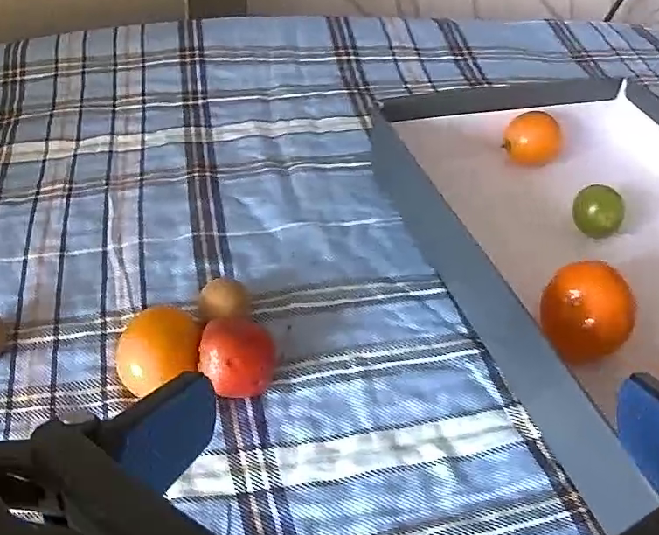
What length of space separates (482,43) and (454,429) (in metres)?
0.33

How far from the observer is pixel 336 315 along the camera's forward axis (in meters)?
0.28

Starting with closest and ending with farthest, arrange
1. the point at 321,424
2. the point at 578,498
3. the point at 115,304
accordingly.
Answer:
1. the point at 578,498
2. the point at 321,424
3. the point at 115,304

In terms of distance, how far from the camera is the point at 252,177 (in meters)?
0.35

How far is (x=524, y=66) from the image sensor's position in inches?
17.69

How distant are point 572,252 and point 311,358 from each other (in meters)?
0.14

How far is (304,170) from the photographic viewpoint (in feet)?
1.16

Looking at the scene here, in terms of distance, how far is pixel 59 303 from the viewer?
0.28 meters

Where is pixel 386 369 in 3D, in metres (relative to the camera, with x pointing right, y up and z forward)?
(0.022, -0.040, 0.256)

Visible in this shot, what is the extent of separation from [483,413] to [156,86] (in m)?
0.29

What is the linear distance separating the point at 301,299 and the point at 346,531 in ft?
0.35

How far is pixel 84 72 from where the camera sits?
40.4 centimetres

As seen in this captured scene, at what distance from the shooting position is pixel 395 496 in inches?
8.55

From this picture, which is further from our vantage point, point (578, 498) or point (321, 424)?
point (321, 424)

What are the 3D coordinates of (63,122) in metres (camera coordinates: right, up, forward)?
(-0.169, 0.087, 0.379)

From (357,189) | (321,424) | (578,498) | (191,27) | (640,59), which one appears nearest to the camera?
(578,498)

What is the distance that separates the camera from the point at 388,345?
26.5cm

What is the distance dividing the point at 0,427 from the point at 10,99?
24.9 cm

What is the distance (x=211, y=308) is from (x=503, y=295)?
113mm

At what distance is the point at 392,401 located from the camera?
0.25 metres

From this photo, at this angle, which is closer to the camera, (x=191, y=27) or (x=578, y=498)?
(x=578, y=498)

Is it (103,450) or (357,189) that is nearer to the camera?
(103,450)

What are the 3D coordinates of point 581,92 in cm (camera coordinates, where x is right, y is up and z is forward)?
(15.1, 10.6, 36.5)
